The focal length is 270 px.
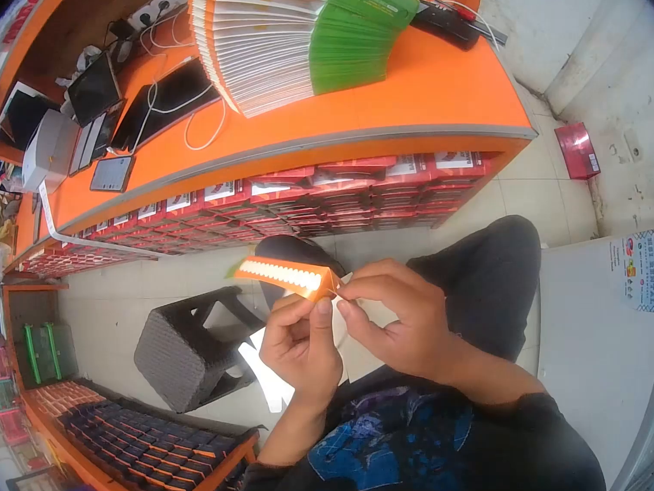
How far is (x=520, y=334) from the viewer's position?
414 millimetres

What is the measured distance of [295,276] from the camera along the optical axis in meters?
0.257

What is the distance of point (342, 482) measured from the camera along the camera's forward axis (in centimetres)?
21.5

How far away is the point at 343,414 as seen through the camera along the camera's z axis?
1.281 ft

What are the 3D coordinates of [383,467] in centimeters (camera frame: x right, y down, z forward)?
(6.4, 25.0, 21.7)

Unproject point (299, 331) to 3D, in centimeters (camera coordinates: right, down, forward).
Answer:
(-3.1, 9.8, 29.0)

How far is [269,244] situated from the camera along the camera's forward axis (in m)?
0.657

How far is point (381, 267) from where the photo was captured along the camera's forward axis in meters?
0.245

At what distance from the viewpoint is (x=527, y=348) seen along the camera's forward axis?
2.780ft

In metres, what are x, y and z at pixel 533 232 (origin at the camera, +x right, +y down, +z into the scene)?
(0.494, -0.038, 0.493)

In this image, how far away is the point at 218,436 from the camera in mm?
945

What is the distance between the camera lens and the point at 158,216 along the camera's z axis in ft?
1.825
